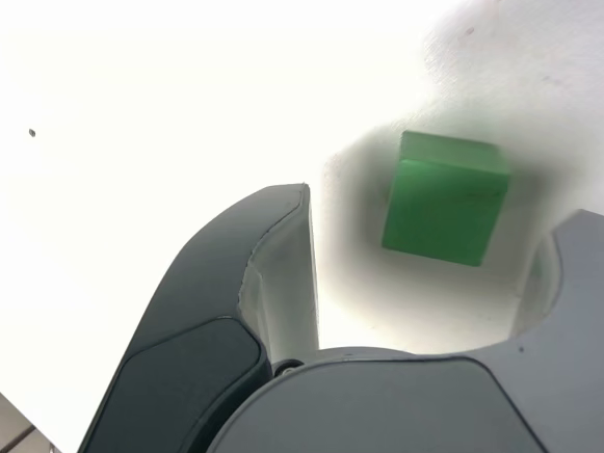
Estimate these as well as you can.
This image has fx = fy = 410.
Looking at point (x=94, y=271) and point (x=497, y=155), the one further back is point (x=94, y=271).
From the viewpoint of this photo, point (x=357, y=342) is 0.244m away.
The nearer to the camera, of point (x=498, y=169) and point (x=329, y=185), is point (x=498, y=169).
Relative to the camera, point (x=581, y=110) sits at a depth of 0.159m.
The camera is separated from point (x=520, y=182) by 0.177m.
